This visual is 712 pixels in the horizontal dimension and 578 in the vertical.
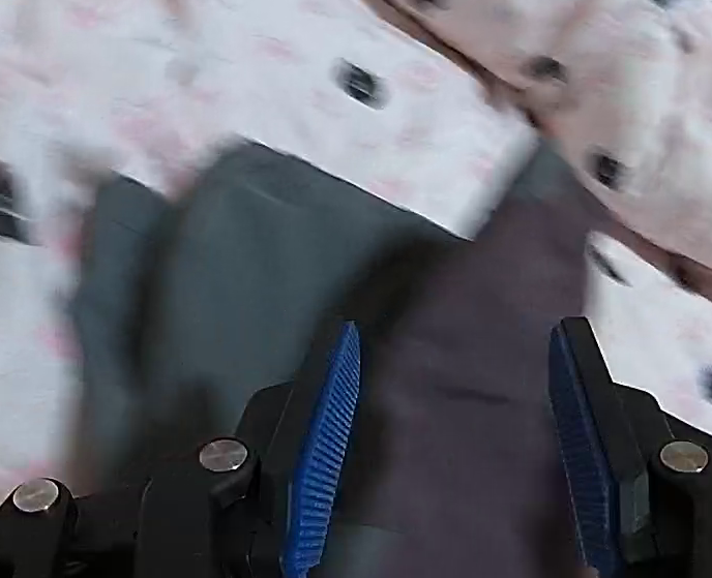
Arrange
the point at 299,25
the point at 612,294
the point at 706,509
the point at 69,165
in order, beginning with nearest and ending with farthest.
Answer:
1. the point at 706,509
2. the point at 69,165
3. the point at 299,25
4. the point at 612,294

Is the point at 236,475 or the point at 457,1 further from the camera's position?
the point at 457,1

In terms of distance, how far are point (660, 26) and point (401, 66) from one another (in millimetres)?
193

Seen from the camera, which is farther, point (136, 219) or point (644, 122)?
point (644, 122)

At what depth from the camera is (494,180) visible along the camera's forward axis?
1.279 feet

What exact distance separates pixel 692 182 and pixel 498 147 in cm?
15.2

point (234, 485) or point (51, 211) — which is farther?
point (51, 211)

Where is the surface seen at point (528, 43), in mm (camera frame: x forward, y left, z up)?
(416, -121, 173)

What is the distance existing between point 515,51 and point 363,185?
0.661 feet

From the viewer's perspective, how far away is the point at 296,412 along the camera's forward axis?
3.71 inches

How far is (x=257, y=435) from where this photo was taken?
0.294 feet

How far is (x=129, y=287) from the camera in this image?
165 millimetres

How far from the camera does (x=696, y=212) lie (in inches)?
16.73

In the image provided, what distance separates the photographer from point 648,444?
82 mm

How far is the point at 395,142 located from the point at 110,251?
209 mm

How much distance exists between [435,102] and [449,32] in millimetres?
81

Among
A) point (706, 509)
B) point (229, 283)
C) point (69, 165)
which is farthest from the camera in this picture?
point (69, 165)

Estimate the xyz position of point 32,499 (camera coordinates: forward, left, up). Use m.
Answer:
(0.075, 0.044, -0.030)

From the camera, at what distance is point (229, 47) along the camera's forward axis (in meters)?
0.286

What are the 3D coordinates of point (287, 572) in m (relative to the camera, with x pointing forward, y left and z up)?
(0.074, 0.009, -0.036)

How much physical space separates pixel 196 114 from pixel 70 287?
0.107 metres

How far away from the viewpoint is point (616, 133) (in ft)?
1.385

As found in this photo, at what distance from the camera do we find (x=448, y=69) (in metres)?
0.418
